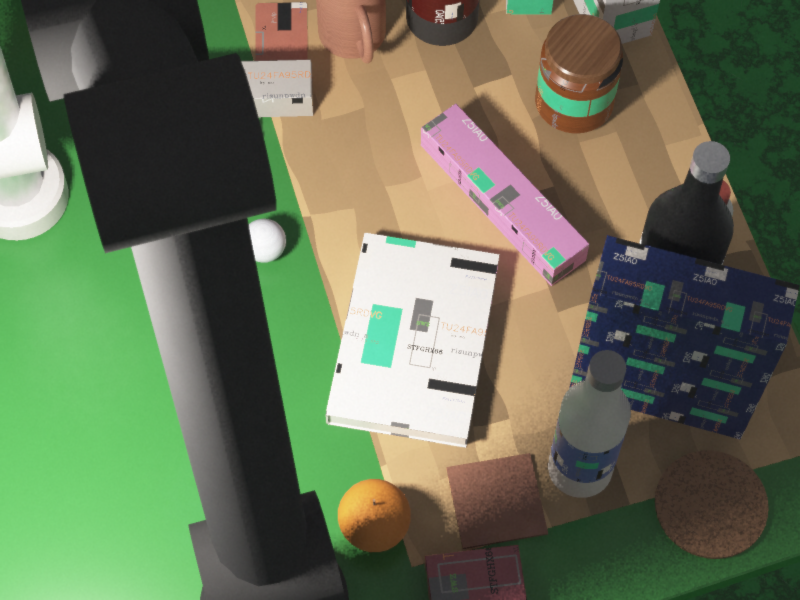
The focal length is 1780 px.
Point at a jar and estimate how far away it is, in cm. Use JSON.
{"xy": [579, 73], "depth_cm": 171.6}
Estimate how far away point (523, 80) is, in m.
1.84
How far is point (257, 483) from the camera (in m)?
1.31
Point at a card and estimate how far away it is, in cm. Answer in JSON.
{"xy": [281, 31], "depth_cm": 186.1}
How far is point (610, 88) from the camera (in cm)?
174.8
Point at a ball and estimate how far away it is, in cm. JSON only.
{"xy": [267, 239], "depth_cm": 171.1}
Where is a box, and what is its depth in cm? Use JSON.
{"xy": [686, 334], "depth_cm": 150.8}
